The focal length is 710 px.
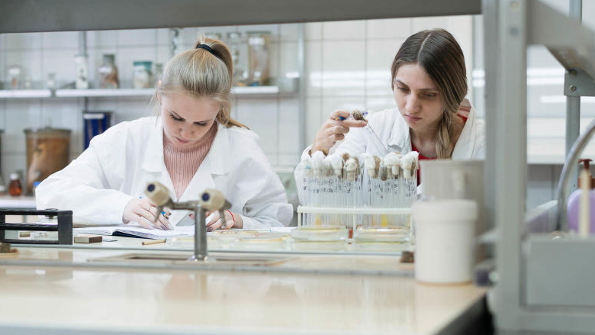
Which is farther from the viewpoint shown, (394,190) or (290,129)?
(290,129)

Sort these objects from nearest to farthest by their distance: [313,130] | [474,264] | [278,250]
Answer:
[474,264] → [278,250] → [313,130]

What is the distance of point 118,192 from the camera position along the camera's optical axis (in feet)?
8.23

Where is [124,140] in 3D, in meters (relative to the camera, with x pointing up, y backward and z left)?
(0.10, -2.73, 0.65)

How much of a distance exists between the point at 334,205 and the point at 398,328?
100cm

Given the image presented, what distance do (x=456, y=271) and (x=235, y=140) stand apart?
1772 mm

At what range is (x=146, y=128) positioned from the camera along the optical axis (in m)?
2.78

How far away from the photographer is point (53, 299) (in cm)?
104

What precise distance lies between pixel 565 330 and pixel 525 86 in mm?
372

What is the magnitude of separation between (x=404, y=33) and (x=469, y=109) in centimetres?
162

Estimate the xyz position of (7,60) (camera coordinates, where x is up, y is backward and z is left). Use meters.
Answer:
(0.70, -4.74, 1.90)

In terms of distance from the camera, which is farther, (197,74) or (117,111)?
(117,111)

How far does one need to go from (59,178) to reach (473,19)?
2304 mm

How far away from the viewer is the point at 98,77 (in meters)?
4.42

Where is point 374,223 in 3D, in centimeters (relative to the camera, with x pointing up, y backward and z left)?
(-14, -178, -19)

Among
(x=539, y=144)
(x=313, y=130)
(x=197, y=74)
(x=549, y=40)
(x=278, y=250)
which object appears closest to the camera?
(x=549, y=40)

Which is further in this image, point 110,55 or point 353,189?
point 110,55

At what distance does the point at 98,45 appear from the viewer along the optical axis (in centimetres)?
450

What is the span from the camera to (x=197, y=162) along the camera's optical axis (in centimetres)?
272

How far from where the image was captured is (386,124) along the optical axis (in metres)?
2.67

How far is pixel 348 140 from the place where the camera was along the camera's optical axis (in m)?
2.68

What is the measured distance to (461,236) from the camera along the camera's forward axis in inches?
44.1

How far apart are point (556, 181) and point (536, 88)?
48cm
